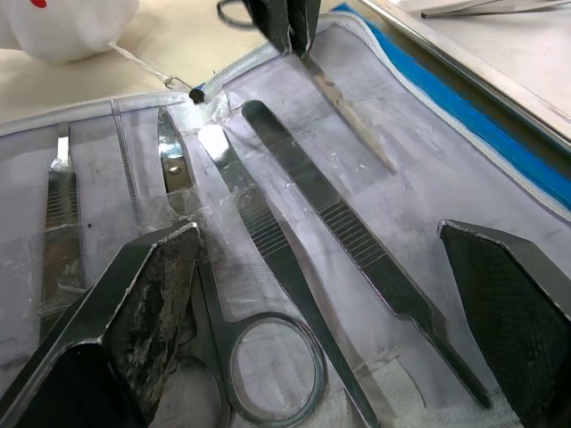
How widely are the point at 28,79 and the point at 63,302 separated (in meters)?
0.14

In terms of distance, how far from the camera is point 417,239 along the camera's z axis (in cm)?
9.9

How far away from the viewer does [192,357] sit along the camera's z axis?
84mm

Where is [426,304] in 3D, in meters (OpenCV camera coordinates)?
(0.035, 0.024, 0.088)

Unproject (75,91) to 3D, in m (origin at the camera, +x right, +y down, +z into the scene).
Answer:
(-0.097, -0.054, 0.158)

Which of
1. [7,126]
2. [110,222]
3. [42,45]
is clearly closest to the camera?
[110,222]

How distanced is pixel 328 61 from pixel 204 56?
0.07 metres

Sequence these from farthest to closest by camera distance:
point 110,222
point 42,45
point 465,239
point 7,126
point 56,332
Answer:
point 42,45 → point 7,126 → point 110,222 → point 465,239 → point 56,332

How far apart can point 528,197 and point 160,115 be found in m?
0.13

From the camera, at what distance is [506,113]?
0.12m

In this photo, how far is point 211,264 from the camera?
0.326 ft

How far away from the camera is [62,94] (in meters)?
0.16

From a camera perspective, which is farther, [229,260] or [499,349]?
[229,260]

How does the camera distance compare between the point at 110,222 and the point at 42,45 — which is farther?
the point at 42,45

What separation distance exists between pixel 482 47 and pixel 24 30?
22.2cm

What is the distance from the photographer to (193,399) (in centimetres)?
7.8

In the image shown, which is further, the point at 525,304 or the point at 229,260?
the point at 229,260

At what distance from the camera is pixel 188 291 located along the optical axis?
0.298ft

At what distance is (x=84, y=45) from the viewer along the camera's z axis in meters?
0.18

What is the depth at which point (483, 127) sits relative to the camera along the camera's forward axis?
0.389 feet

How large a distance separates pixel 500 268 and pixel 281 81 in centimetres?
10.4

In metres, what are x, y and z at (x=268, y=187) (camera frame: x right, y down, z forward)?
(-0.006, -0.007, 0.114)

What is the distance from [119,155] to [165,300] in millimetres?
70
